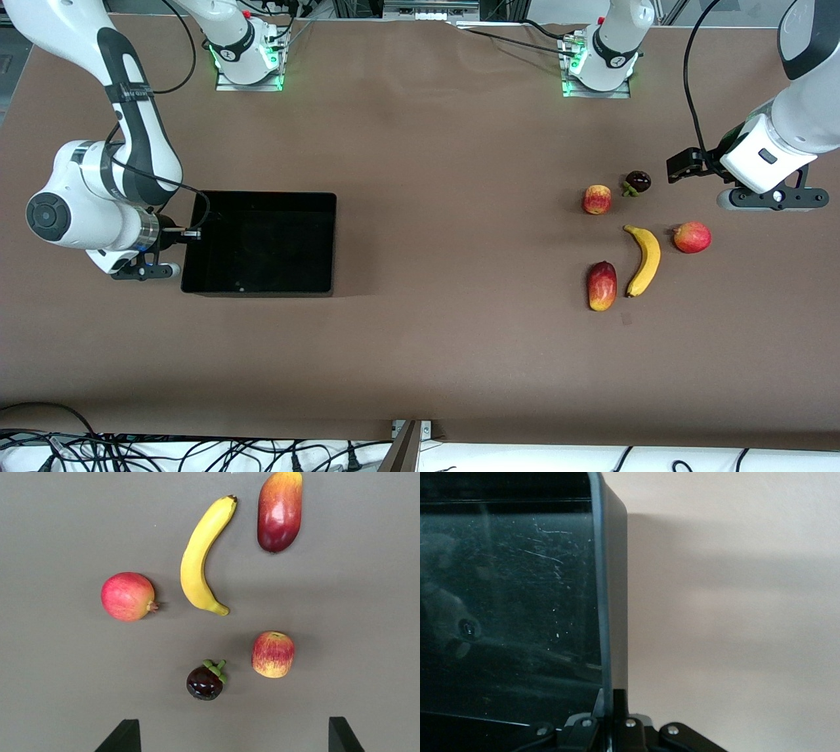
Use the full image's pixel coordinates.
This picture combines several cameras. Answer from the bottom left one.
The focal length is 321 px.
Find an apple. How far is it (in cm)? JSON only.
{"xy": [273, 654], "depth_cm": 49.6}
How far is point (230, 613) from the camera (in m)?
0.54
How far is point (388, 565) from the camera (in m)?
0.51
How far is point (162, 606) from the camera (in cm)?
54.5
